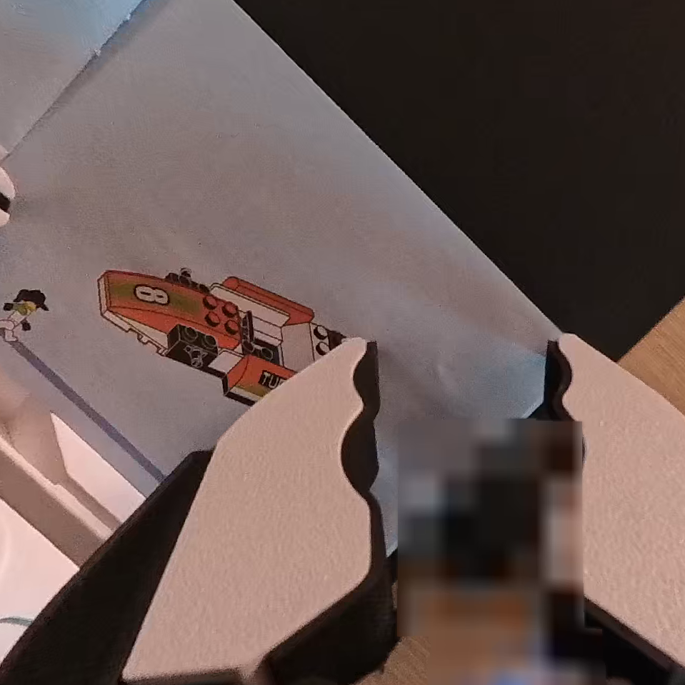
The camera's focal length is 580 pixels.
> Which object has the greater depth, pixel 108,476 or pixel 153,528?
pixel 108,476
> Does the camera see pixel 136,314 at a greater distance than pixel 271,420? Reply YES or NO.
YES
> Give me the depth of pixel 651,316. (in centimetres)
approx. 11.8 cm
> Quick one: depth of pixel 286,241 in centimetres?
approx. 13.9 cm
